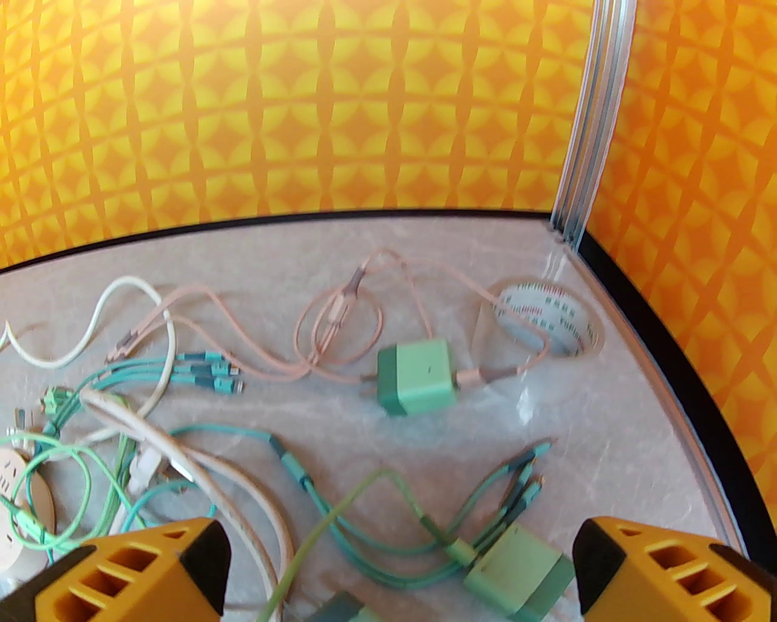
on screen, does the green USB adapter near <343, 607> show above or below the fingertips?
below
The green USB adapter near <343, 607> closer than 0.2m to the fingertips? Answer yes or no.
yes
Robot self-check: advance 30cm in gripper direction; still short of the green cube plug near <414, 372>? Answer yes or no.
no
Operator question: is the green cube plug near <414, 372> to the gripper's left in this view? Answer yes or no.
no
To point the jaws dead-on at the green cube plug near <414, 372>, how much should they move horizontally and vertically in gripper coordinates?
right 0.013m, down 0.048m
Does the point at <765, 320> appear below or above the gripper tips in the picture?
above
